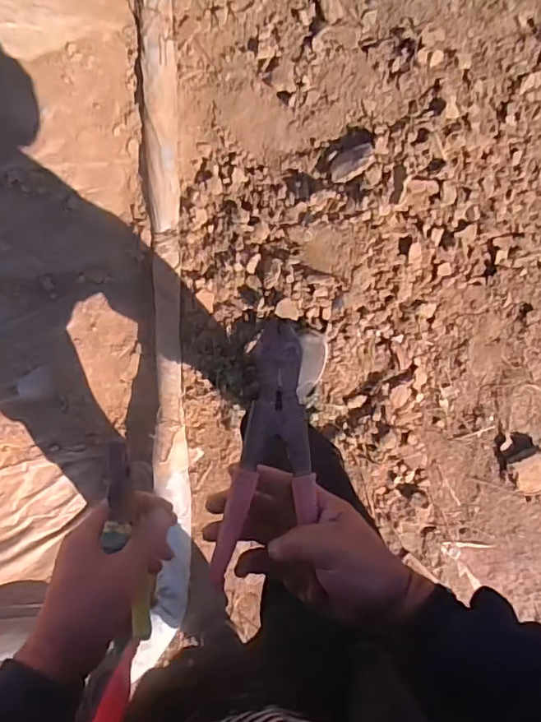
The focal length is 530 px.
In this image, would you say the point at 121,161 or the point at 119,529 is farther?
the point at 121,161

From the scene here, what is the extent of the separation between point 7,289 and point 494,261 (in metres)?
1.044

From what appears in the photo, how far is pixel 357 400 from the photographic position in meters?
1.144

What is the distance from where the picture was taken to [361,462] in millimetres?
1149

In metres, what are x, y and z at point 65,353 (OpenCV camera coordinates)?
(-0.452, -0.017, 1.175)

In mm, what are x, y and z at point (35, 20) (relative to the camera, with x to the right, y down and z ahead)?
(-491, -713, 1115)

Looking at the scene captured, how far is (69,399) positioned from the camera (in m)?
1.185

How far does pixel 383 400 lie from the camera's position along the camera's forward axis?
3.685 feet

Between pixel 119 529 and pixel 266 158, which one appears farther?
pixel 266 158

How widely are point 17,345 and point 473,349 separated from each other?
0.991m

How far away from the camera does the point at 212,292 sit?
46.50 inches

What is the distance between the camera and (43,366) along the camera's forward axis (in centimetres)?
116.9

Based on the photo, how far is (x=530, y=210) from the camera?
3.793ft

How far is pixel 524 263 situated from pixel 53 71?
1090mm

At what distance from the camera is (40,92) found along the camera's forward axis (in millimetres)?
1120

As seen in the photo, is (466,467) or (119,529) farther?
(466,467)

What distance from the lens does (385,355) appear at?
113.9 cm

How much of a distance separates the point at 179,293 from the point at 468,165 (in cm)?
67.7

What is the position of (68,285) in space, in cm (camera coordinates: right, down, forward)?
(-44.2, -16.5, 116.6)

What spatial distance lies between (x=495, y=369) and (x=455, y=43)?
71.7 centimetres

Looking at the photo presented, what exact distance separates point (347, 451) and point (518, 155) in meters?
0.738
